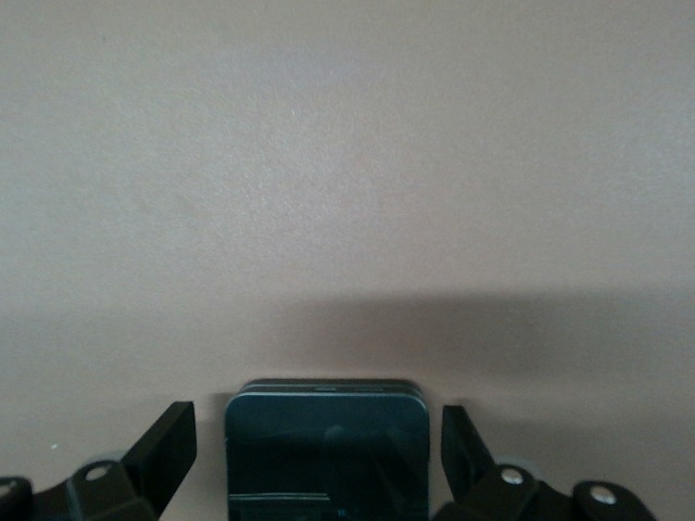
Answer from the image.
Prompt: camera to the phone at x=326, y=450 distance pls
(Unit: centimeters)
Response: 14.4 centimeters.

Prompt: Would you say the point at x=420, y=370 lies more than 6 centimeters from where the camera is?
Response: Yes.

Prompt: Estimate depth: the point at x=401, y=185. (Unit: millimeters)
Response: 156 millimeters.

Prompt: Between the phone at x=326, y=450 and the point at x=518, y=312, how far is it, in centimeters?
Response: 8.5 centimeters.

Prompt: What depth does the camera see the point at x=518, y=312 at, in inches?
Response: 6.0 inches.

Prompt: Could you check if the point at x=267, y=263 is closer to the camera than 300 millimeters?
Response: Yes.

